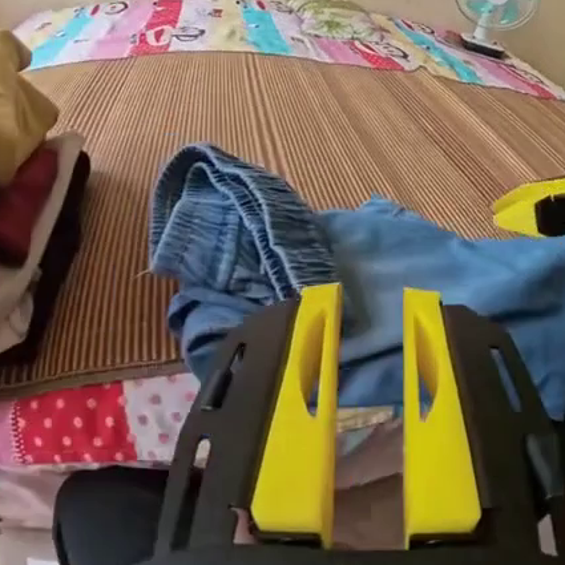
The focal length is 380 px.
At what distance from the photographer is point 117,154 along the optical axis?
1.757 ft

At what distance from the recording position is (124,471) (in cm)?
30.9

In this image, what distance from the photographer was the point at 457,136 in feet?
2.219

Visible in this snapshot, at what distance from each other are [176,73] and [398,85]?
516mm

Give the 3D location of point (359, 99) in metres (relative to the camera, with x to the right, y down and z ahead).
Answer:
(0.147, -0.386, 0.732)

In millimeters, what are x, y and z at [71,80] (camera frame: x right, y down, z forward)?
(-498, -444, 735)

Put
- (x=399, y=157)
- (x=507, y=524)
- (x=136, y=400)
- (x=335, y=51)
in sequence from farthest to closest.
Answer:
(x=335, y=51)
(x=399, y=157)
(x=136, y=400)
(x=507, y=524)

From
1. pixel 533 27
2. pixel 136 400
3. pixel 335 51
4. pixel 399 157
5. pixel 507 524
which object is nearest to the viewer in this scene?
pixel 507 524

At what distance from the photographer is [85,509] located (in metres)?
0.276

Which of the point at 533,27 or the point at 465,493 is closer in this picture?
the point at 465,493

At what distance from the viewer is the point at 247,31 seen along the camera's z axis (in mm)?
1020

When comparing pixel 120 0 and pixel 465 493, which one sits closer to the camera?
pixel 465 493

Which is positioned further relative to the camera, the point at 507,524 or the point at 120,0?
the point at 120,0

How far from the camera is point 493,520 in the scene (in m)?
0.052

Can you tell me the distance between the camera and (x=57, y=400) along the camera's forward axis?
12.09 inches

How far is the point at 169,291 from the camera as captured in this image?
374 mm

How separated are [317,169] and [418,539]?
1.719 ft

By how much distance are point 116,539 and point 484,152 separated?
2.643 ft

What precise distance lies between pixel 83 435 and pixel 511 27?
1.855 meters

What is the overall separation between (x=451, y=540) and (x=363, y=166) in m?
0.557

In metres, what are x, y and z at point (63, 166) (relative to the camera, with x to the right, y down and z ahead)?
(-0.265, -0.134, 0.409)

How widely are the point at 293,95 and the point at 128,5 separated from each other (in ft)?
3.589

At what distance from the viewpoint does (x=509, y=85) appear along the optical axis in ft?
3.356
